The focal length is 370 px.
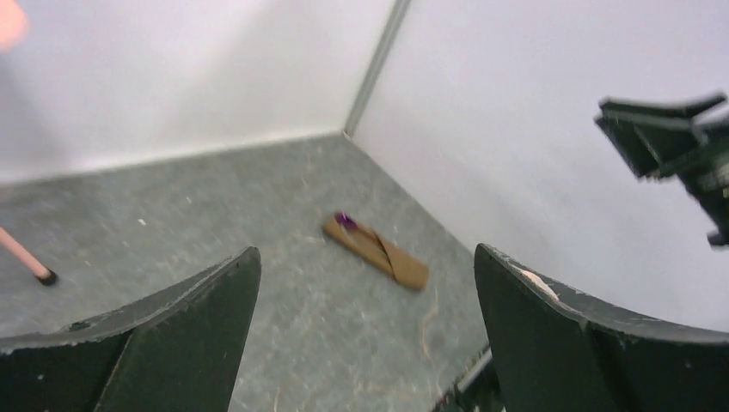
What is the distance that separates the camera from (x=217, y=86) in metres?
0.787

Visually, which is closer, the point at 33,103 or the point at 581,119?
the point at 33,103

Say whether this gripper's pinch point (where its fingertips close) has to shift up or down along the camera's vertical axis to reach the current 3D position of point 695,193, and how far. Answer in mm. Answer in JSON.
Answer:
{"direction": "up", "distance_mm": 33}

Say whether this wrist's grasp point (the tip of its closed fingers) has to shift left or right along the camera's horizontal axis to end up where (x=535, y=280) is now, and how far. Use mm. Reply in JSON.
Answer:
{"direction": "right", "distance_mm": 48}

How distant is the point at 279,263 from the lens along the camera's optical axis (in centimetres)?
70.5

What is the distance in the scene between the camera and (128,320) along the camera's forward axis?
0.254 feet

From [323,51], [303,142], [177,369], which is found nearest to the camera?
[177,369]

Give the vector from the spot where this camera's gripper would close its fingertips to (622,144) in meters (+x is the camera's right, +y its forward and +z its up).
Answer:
(0.273, 0.246, 0.086)

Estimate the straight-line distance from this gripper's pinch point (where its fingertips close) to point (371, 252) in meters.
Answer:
0.645

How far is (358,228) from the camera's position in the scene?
0.823 meters

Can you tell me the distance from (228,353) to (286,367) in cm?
50.6

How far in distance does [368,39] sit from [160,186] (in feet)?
2.102

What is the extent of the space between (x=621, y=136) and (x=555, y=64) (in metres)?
0.450

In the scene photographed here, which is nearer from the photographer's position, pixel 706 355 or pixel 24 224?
pixel 706 355

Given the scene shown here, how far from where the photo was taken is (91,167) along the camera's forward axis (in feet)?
2.278

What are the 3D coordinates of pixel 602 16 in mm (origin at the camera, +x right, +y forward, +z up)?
(440, 697, 362)

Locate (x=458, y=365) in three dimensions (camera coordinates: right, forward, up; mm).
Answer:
(167, 700, -300)

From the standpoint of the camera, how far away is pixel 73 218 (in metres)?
0.609

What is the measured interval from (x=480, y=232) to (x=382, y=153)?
0.376 meters

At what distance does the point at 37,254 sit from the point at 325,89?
71.7 centimetres

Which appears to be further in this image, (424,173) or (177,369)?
(424,173)

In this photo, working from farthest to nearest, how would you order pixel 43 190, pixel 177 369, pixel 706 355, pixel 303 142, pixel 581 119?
pixel 303 142, pixel 581 119, pixel 43 190, pixel 177 369, pixel 706 355

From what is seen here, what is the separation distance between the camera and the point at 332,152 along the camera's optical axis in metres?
1.052

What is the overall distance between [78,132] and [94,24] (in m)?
0.198

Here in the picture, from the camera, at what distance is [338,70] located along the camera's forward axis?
1.001 m

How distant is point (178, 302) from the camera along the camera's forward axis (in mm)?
88

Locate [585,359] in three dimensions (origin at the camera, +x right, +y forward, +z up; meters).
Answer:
(0.042, 0.073, -0.030)
